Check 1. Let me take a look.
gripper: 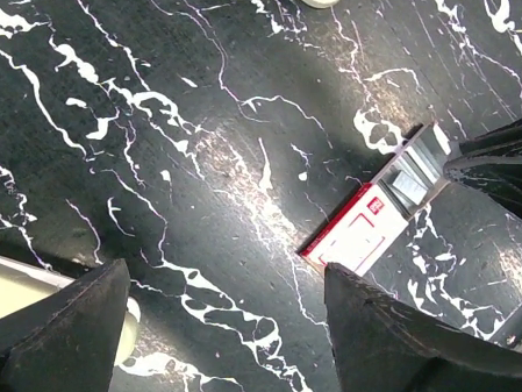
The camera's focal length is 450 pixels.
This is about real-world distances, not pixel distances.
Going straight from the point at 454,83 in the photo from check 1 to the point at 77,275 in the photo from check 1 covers 29 cm.
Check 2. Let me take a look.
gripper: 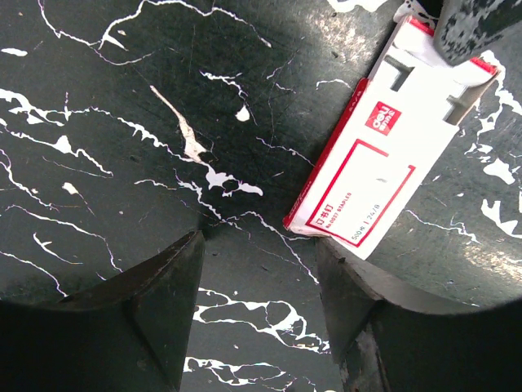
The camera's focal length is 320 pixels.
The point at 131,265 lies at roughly 17 cm from the camera.
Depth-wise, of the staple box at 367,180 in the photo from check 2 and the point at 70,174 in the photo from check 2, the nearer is the staple box at 367,180 in the photo from check 2.
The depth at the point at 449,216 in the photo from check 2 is 14 cm.
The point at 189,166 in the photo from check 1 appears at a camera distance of 29 cm.
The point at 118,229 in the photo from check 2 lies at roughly 16 cm from the camera.
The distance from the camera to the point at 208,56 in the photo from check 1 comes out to 29 cm.
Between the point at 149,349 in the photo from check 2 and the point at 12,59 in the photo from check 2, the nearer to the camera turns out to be the point at 149,349 in the photo from check 2.
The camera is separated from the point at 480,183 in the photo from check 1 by 27 cm.
